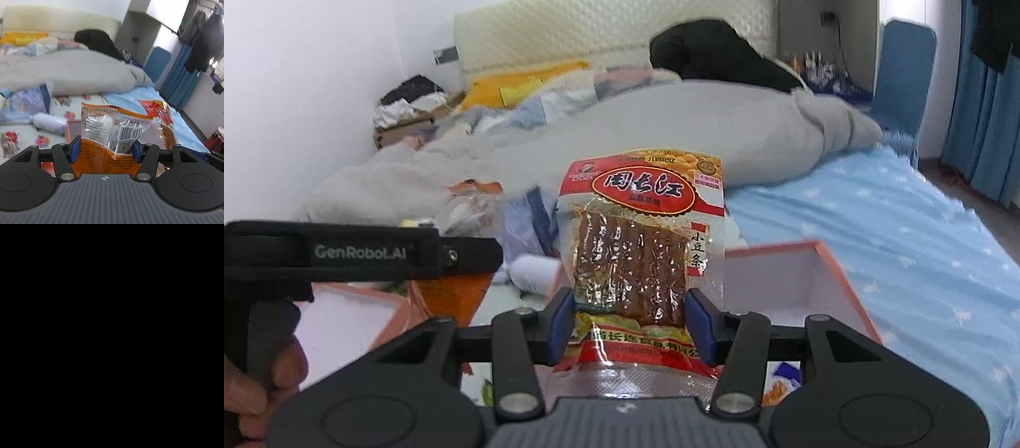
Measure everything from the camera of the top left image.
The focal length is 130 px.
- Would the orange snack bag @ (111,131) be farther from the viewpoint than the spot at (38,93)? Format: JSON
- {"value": false}
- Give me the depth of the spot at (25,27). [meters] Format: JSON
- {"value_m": 1.164}
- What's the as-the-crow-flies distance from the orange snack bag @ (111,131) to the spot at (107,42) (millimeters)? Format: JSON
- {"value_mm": 1180}
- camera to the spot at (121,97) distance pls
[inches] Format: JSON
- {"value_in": 31.9}
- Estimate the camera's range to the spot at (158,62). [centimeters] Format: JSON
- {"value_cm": 170.8}
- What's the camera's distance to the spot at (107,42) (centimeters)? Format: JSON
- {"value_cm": 110.3}
